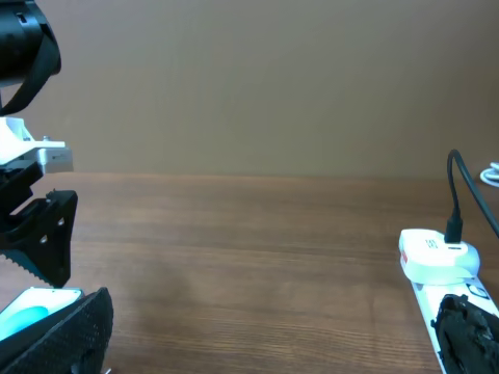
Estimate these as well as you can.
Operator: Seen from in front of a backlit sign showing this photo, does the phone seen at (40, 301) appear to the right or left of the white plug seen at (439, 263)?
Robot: Left.
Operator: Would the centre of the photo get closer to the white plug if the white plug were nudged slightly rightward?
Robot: No.
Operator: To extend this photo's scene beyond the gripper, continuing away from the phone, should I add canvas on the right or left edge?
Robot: Right.
